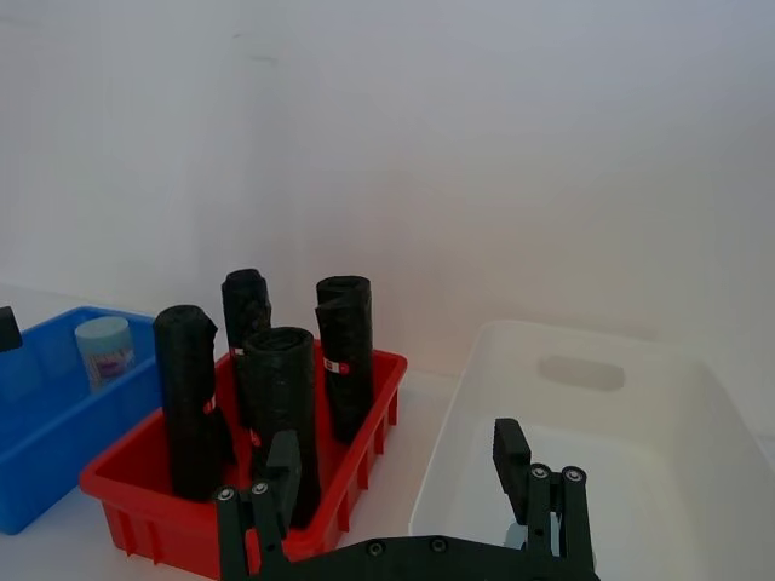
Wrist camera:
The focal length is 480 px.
width of the black roll located at (343, 311) in scene - 4.1cm
the black roll located at (343, 311) major axis length - 15.7cm
